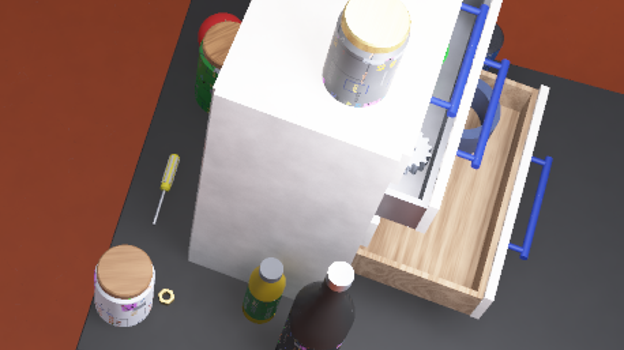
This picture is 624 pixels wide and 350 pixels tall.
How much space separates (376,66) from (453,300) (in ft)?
1.476

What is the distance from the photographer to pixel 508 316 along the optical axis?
1620mm

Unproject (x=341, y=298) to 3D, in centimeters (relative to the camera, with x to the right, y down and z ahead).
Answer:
(3.3, 14.2, 131.2)

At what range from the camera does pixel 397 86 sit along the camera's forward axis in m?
1.238

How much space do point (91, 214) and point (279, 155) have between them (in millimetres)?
1260

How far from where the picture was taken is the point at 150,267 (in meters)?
1.451

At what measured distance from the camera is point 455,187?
1.585 m

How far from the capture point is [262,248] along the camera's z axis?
4.841 feet

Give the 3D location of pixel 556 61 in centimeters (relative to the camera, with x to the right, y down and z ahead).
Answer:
(59.8, -27.6, 282.0)

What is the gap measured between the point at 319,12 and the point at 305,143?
0.152 metres

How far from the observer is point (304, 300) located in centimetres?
135.7

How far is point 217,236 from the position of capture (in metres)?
1.487

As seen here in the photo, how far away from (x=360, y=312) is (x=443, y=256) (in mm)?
146

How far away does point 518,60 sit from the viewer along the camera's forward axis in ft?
9.199
